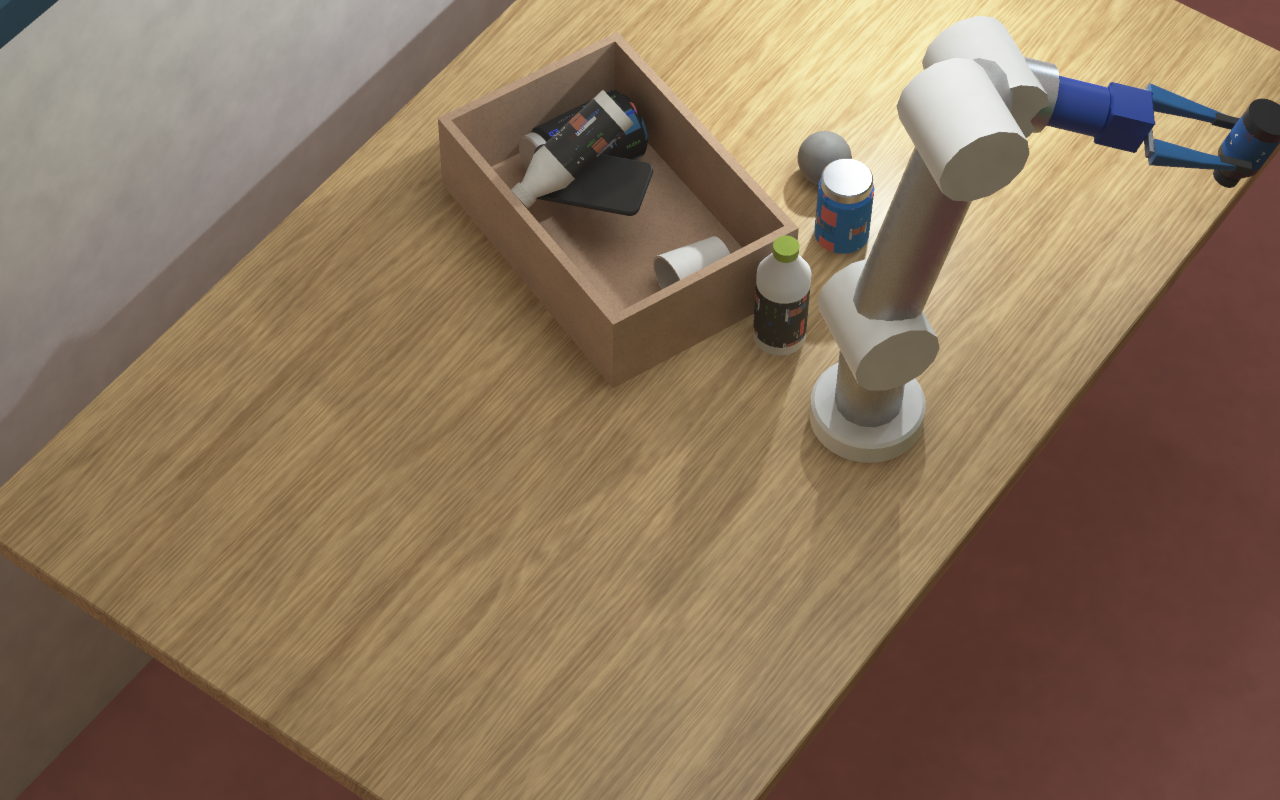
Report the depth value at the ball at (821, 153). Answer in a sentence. The range from the camera to the ball at (821, 153) is 3.44 m.
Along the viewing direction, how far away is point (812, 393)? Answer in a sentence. The z-distance from the camera to point (812, 393) is 3.26 m.
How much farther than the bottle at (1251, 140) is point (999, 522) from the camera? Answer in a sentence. Behind the bottle at (1251, 140), at a greater camera distance, sits point (999, 522), by 1.12 m.
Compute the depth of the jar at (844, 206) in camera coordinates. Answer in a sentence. The range from the camera to the jar at (844, 206) is 3.35 m.
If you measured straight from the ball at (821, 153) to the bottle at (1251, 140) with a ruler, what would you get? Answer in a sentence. Between the ball at (821, 153) and the bottle at (1251, 140), the distance is 0.57 m.
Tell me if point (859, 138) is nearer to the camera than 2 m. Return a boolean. False
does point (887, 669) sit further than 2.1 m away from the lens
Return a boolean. True
